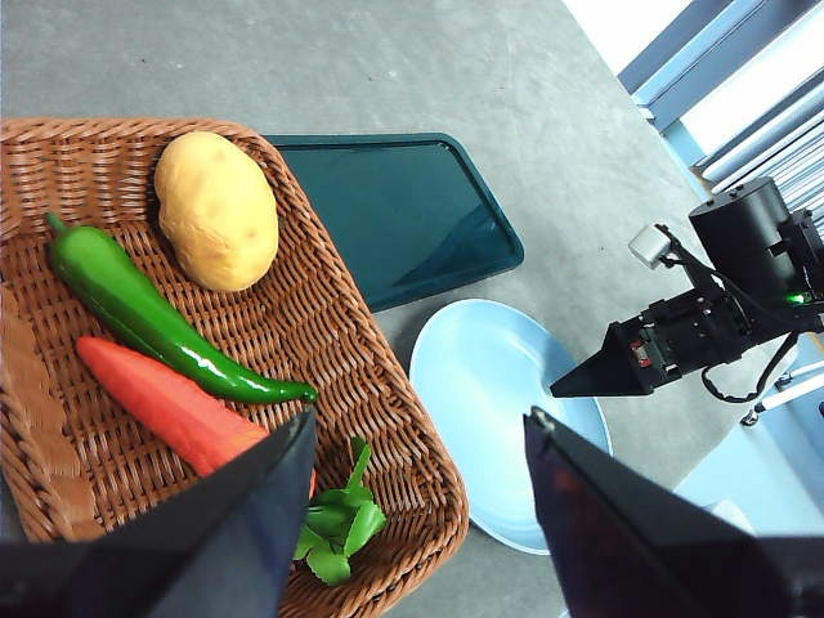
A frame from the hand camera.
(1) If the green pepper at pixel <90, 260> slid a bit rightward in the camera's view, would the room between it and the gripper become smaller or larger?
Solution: smaller
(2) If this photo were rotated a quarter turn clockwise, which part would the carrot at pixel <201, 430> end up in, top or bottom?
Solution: top
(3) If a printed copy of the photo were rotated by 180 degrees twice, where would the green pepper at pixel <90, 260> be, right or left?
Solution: left
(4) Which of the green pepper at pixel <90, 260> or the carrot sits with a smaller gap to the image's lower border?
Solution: the carrot
